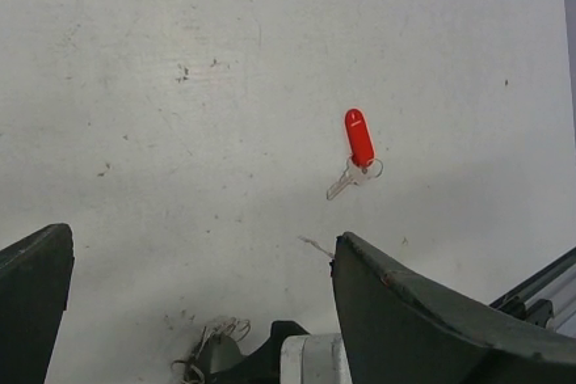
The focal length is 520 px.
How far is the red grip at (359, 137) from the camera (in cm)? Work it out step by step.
Real span ≈ 4.7 cm
Opposite edges: (355, 110), (364, 166)
Apparent span = √((364 − 355)² + (166 − 110)²) = 57 px
Distance = focal length × real span ÷ apparent span = 520 × 4.7 ÷ 57 = 42.9 cm
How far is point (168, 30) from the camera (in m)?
0.314
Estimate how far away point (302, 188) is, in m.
0.383
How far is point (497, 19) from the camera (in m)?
0.568
